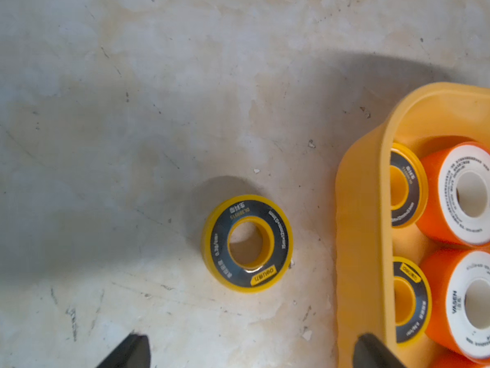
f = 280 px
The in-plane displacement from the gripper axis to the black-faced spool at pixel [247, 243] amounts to 0.8 cm left and 2.3 cm down.
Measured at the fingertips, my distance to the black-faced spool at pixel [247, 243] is 8.7 cm.
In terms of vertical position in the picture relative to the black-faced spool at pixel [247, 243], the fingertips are further down.
